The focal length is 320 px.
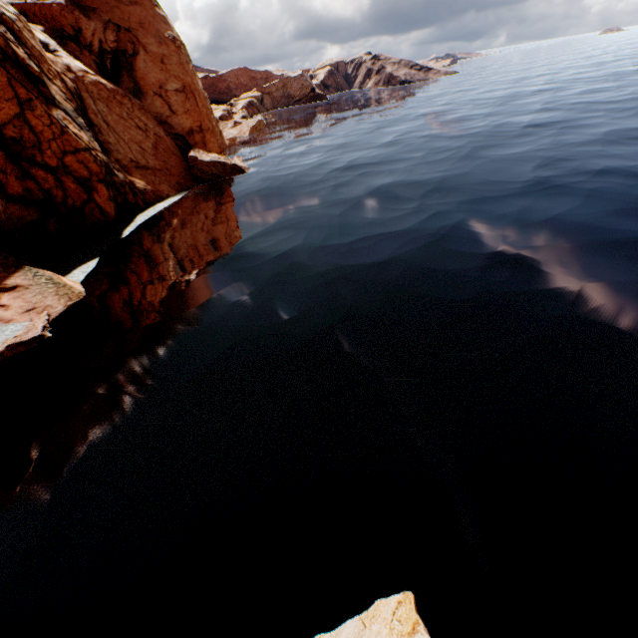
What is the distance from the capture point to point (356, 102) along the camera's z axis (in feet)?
260

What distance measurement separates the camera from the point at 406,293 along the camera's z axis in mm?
12305

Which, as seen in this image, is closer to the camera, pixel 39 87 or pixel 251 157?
pixel 39 87

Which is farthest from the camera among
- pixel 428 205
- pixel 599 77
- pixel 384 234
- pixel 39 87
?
pixel 599 77

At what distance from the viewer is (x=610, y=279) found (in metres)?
11.3

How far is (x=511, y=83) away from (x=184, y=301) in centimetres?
8218

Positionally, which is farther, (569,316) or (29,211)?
(29,211)

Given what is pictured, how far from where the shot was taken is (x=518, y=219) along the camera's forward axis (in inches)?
626

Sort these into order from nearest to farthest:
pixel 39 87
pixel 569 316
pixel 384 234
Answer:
1. pixel 569 316
2. pixel 384 234
3. pixel 39 87

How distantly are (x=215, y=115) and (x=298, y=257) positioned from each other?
8201 cm

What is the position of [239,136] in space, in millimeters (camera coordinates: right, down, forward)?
(-14316, -33044, 57625)

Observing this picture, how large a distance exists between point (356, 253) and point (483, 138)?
2515 centimetres

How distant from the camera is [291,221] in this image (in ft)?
65.8

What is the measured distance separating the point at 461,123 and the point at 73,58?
39.3 meters

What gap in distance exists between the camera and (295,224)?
19562mm

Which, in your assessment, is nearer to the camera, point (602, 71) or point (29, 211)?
point (29, 211)

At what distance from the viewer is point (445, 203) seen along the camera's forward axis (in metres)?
18.9

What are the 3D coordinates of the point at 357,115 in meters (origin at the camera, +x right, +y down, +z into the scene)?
(7.03, -37.33, 58.41)

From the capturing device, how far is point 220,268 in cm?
1623

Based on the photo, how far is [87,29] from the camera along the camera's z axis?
28.2 metres

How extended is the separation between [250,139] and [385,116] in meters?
22.4

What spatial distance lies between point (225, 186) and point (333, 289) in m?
21.8

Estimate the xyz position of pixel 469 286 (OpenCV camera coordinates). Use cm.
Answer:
(569, -123, 1209)
